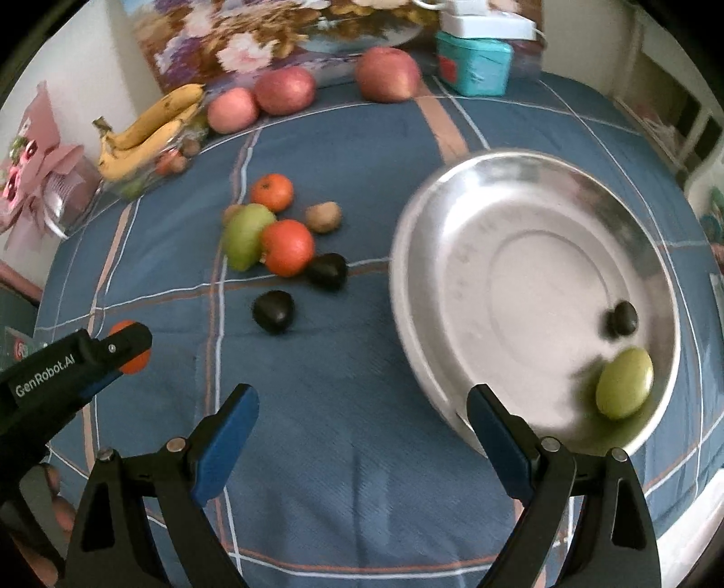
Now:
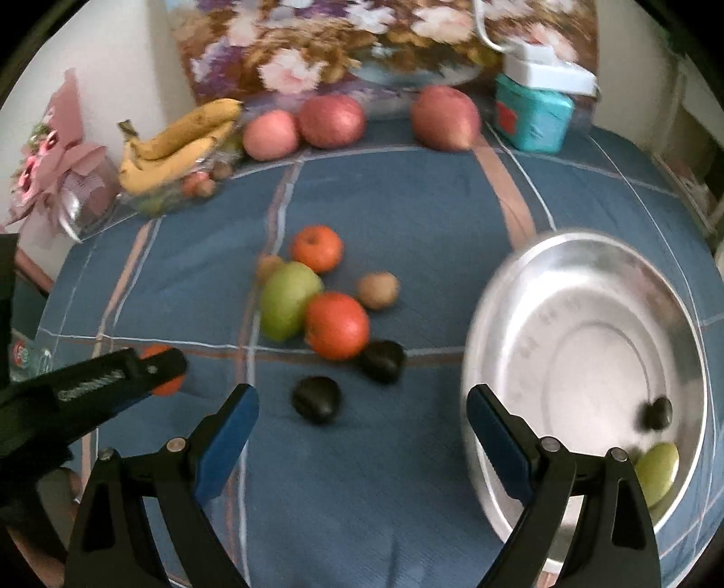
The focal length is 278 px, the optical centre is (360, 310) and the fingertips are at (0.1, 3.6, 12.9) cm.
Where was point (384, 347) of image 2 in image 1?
[328, 260]
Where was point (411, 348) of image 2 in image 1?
[354, 261]
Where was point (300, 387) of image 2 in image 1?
[258, 302]
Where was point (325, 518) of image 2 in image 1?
[287, 422]
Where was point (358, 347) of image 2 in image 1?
[305, 261]
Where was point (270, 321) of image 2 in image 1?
[233, 253]
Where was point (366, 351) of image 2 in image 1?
[313, 264]
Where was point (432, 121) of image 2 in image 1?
[373, 78]
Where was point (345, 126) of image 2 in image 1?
[297, 93]
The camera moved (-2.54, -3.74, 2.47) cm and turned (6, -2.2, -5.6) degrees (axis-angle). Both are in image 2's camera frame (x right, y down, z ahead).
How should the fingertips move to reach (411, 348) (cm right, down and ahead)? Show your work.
Match in image 1: (354, 261)
Lens distortion: small
Corrected for the turn = (354, 261) rotated by (-6, 2.2, 5.6) degrees = (368, 291)
Parallax in y = 291 - 348 = -57 px
Pixels from centre = 291 - 310 = -19 px
Depth = (focal length * move down - pixels from centre * move ahead) / parallax = (278 * (-3.74) - (-19) * 2.47) / (-57) = (-1039.72 - (-46.93)) / (-57) = -992.79 / (-57) = 17.4 cm
Right of the camera = (x - centre x) * depth / focal length = (411 - 360) * 17.4 / 278 = 3.2 cm
Down from the camera = (y - centre y) * depth / focal length = (348 - 310) * 17.4 / 278 = 2.4 cm
From the fingertips = (right, down, depth) - fingertips = (3.2, 2.4, 17.4) - (0.1, 3.6, 12.9) = (3.1, -1.2, 4.5) cm
Is that point where the fingertips would close? no
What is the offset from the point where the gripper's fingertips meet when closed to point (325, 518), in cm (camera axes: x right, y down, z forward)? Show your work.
Match in image 1: (287, 422)
Lens distortion: too large to triangulate
Depth ≈ 12.6 cm
Right of the camera ≈ -2.0 cm
Down from the camera ≈ 12.0 cm
From the fingertips = (right, down, depth) - fingertips = (-2.0, 12.0, 12.6) - (0.1, 3.6, 12.9) = (-2.1, 8.4, -0.3) cm
Is that point where the fingertips would close? no
